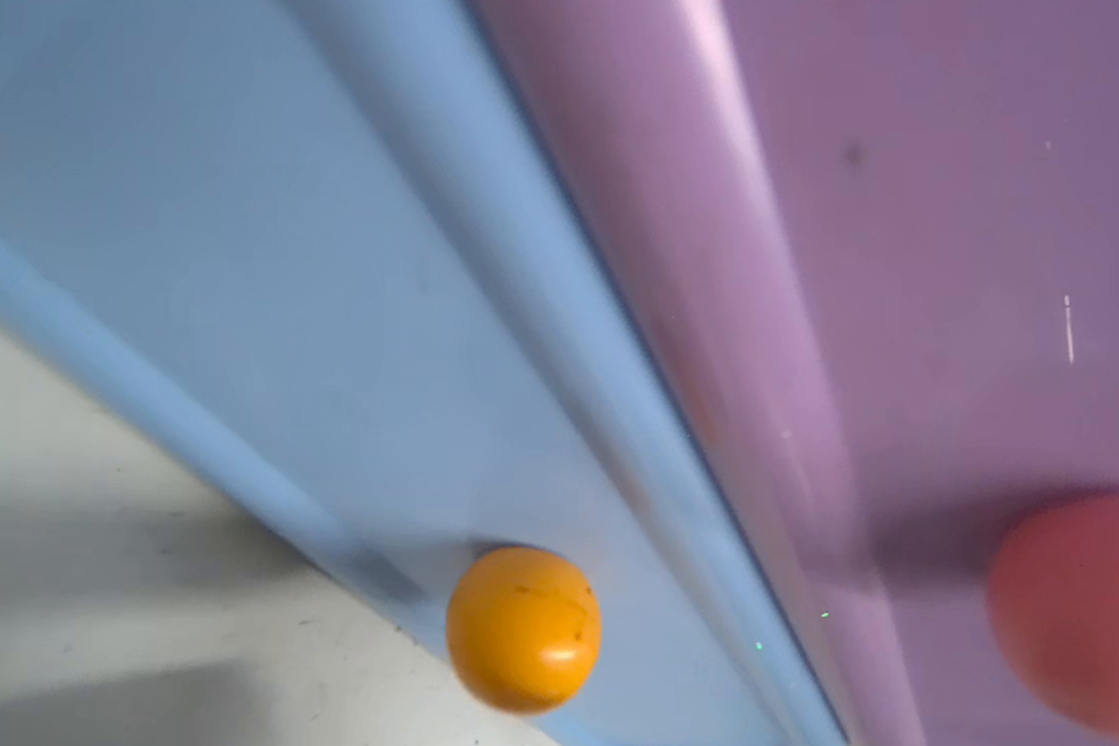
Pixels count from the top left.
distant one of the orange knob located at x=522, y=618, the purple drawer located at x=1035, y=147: the orange knob
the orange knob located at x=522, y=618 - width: 2.3 cm
